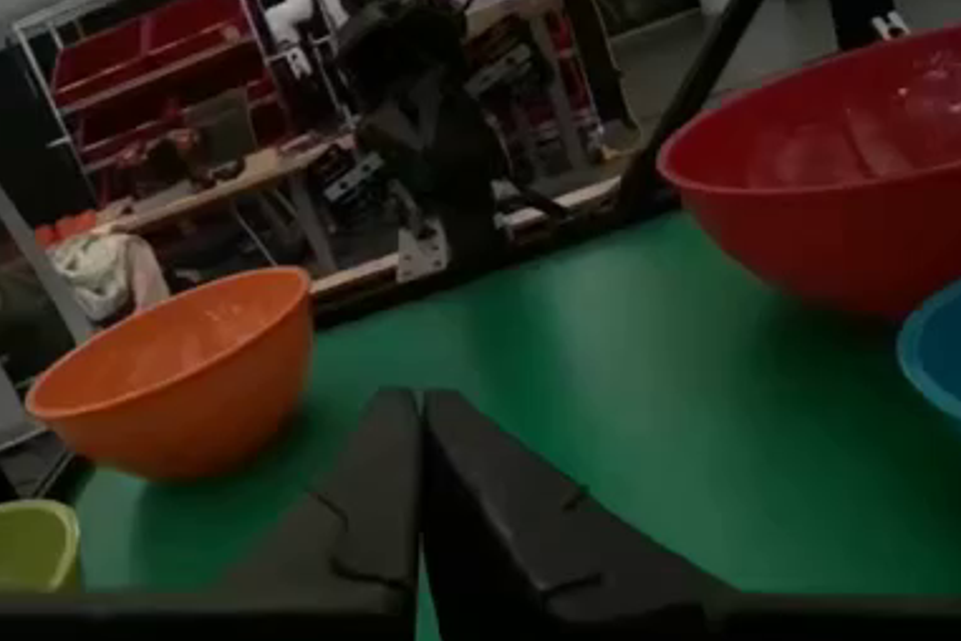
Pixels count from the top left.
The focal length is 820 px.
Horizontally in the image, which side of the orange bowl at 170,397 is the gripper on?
right
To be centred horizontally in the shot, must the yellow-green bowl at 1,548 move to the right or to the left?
right
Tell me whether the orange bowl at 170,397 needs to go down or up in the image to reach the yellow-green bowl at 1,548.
down
